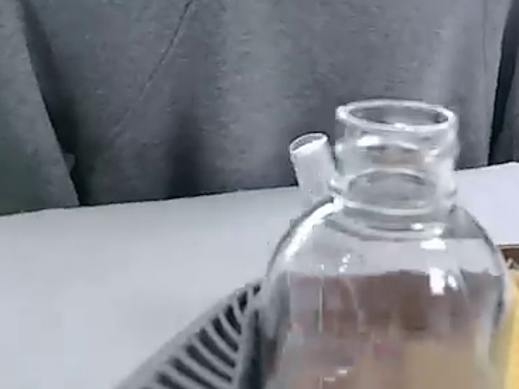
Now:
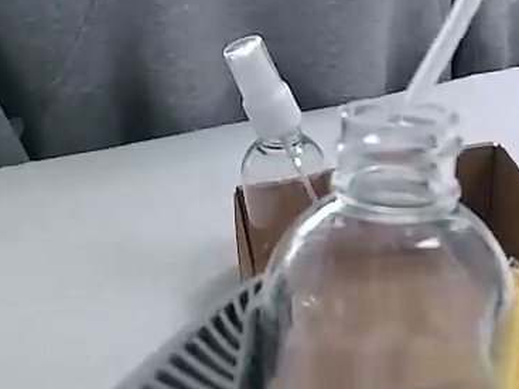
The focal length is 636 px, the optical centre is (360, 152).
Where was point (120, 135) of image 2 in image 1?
[168, 189]
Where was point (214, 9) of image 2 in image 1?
[273, 77]
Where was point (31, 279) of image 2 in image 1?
[77, 325]
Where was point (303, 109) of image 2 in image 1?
hidden
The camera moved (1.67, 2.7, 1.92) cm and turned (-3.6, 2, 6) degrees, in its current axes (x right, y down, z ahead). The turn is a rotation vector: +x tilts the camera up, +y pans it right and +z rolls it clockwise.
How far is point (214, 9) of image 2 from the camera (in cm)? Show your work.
Match in image 1: (273, 77)
Lens distortion: small
With the camera's turn undone = (273, 77) rotated by (3.6, -2, -6) degrees = (240, 47)
Shift in y = 47 − 9 = 38 px
Pixels from centre = 47 − 152 = -105 px
Depth = (focal length × move down − pixels from centre × move ahead) ÷ shift = (636 × 2.7 − (-105) × 1.92) ÷ 38 = (1717.2 − (-201.6)) ÷ 38 = 1918.8 ÷ 38 = 50.5 cm
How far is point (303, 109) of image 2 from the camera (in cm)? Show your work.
Match in image 1: hidden, so can't triangulate
Depth ≈ 56.6 cm
